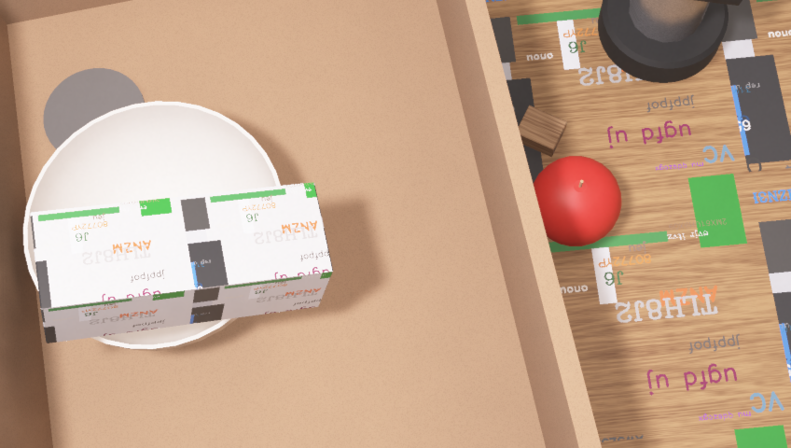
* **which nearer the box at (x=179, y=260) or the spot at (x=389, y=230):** the box at (x=179, y=260)
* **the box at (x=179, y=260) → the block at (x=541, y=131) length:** 0.340 meters
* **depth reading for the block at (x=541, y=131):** 0.998 meters
